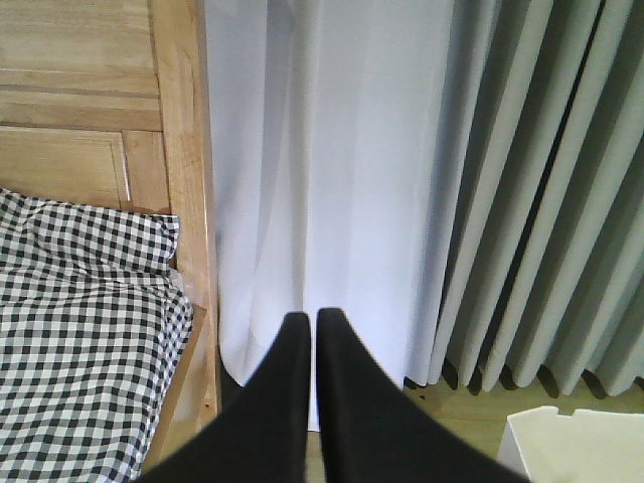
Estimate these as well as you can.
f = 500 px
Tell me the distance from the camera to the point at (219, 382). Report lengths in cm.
~110.2 cm

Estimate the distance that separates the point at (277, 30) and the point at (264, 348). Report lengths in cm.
~60.6 cm

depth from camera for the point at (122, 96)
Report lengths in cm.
~76.0 cm

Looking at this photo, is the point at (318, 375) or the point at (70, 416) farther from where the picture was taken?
the point at (70, 416)

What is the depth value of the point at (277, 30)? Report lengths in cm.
~84.0 cm

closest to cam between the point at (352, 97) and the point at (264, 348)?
the point at (352, 97)

